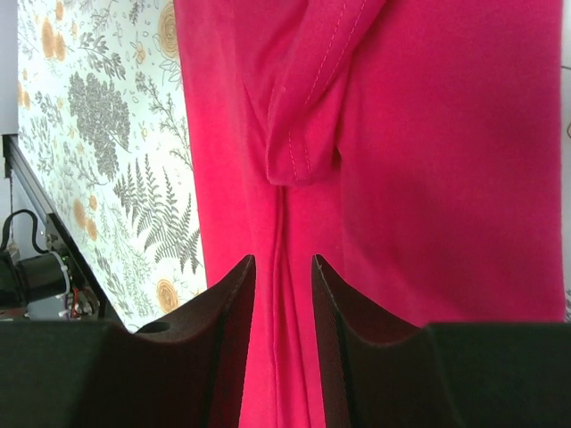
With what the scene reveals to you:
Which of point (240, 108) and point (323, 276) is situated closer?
point (323, 276)

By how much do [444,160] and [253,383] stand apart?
0.663ft

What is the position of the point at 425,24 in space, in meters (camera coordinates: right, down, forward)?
(0.059, -0.082, 0.148)

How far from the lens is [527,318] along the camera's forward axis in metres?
0.145

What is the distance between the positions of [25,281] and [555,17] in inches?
22.37

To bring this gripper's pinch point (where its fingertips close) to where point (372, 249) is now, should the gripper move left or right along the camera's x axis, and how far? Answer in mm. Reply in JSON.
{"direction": "right", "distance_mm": 47}

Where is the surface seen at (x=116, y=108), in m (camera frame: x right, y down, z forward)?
(-0.168, -0.109, 0.345)

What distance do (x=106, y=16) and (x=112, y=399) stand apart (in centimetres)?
39.0

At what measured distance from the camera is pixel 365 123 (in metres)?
0.175

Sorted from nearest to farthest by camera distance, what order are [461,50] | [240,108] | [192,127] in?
[461,50], [240,108], [192,127]

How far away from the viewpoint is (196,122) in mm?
257

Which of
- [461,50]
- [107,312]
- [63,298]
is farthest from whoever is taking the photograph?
[63,298]

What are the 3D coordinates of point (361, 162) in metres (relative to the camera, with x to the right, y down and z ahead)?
(0.039, -0.028, 0.180)

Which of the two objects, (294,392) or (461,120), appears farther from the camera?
(294,392)

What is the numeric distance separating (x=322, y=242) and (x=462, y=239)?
0.077 metres

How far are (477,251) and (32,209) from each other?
700 mm

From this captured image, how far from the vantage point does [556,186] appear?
135mm

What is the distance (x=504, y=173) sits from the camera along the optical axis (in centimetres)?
14.5

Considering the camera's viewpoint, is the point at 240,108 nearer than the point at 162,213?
Yes

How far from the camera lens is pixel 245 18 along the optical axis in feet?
0.647

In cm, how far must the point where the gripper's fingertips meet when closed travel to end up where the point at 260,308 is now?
9.4

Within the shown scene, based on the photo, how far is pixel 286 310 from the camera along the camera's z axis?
22.6 cm

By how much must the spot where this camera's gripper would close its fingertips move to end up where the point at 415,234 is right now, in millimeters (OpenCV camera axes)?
(65, -11, 22)

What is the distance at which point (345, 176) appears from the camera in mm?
186

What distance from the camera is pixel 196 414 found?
6.3cm

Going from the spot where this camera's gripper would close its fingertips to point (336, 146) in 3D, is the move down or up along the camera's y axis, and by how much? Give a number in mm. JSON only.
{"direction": "up", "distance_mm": 57}
